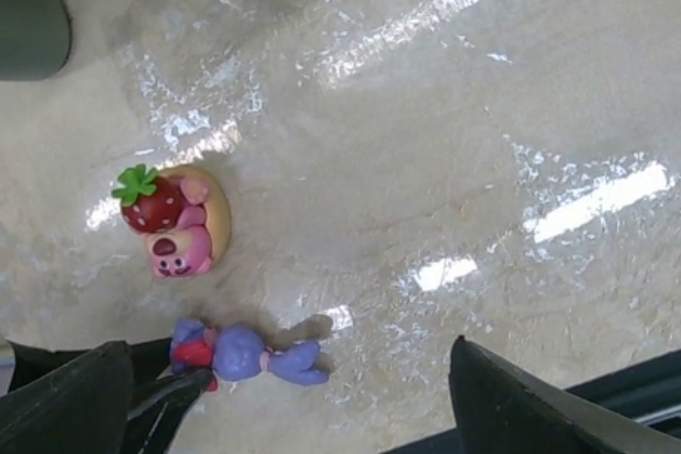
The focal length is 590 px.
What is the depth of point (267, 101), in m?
0.312
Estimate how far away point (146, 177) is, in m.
0.290
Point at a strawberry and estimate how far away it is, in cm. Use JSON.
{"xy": [152, 199], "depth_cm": 28.9}
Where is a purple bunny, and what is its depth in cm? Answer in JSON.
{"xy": [238, 355], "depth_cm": 33.3}
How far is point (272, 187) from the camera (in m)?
0.326
